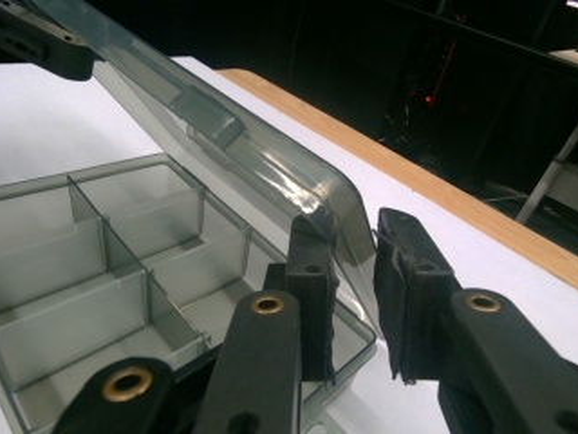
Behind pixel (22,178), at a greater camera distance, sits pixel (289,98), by 29 centimeters.
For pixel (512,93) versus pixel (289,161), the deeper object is pixel (512,93).
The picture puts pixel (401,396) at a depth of 21 centimeters.
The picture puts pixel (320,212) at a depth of 9 centimeters.
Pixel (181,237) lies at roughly 27 centimeters from the camera.
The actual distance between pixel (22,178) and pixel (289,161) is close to 28 centimeters.
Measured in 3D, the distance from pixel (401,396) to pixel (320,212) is 16 centimeters.
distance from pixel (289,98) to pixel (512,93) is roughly 121 centimeters
